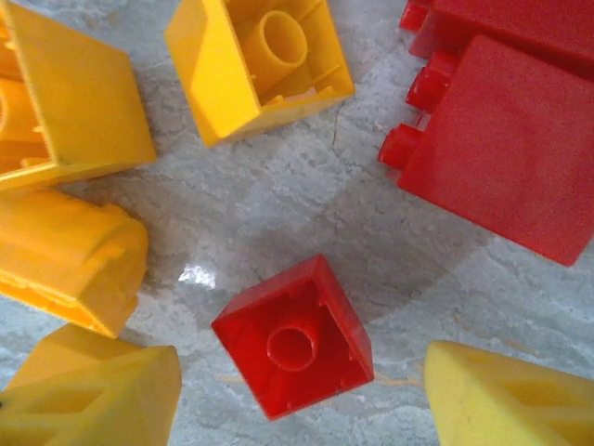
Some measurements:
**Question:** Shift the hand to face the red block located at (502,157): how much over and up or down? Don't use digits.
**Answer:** Right: four centimetres and up: five centimetres.

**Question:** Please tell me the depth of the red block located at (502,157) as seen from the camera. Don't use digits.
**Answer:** Seven centimetres.

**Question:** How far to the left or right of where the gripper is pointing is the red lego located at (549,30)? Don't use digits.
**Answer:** Right: four centimetres.

